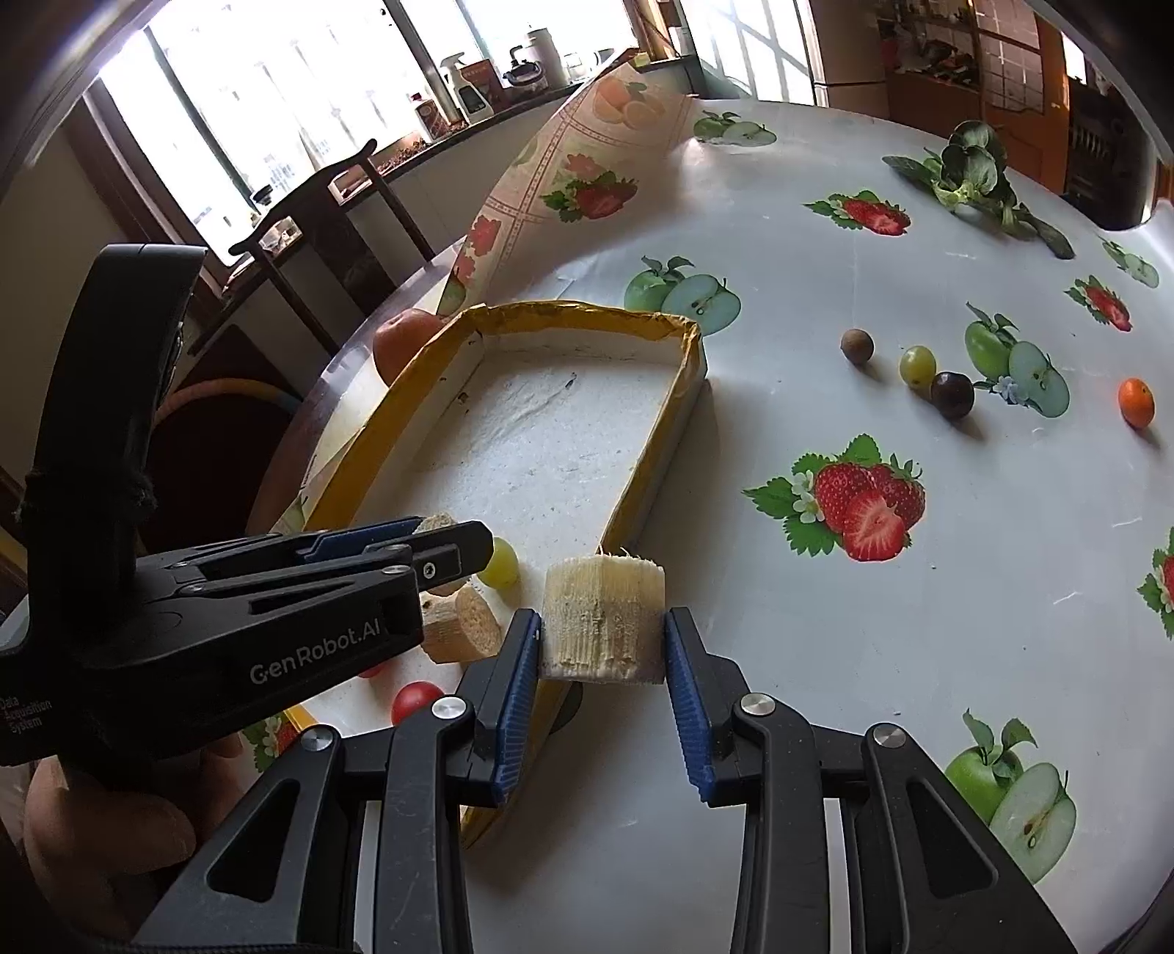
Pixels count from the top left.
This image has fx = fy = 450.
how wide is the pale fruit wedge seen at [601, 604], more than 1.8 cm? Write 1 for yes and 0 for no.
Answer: 1
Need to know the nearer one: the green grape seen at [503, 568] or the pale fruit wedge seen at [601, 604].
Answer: pale fruit wedge
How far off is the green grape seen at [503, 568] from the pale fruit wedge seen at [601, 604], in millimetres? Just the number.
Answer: 119
